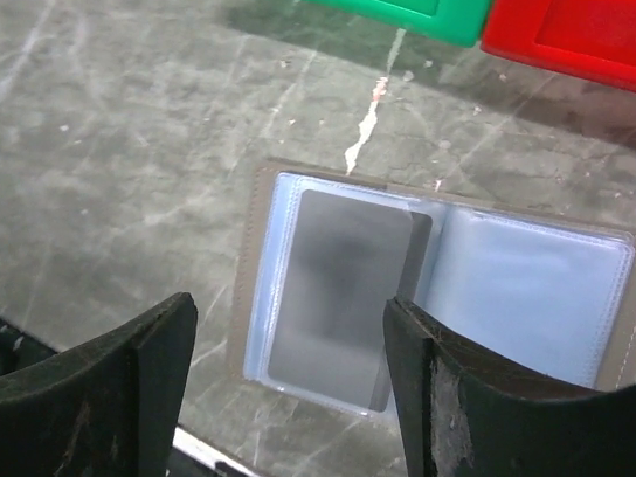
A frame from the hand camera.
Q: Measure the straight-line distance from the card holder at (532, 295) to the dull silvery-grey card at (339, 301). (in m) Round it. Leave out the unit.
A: 0.08
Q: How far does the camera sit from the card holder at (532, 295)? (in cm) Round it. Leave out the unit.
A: 18
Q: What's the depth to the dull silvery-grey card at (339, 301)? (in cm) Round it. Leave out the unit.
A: 20
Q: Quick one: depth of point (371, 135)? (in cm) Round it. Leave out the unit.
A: 19
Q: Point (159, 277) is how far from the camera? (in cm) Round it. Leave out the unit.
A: 23
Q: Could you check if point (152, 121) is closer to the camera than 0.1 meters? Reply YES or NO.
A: NO
